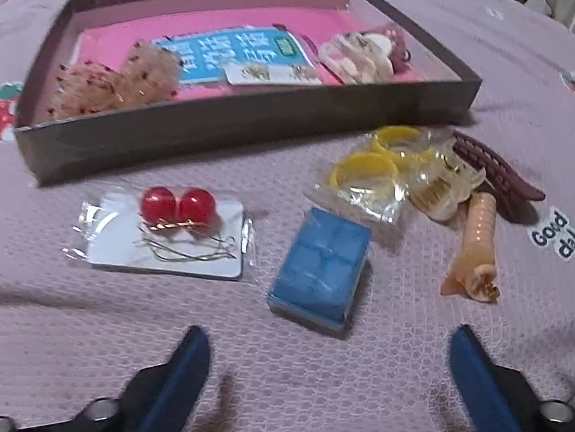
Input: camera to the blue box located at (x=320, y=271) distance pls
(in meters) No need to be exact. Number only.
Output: 0.15
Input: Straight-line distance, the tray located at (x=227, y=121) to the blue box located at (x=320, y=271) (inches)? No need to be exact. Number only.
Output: 4
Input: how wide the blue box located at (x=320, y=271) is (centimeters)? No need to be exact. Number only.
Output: 3
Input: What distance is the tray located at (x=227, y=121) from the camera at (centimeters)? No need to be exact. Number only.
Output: 20
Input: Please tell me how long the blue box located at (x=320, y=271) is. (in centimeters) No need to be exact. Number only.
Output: 5
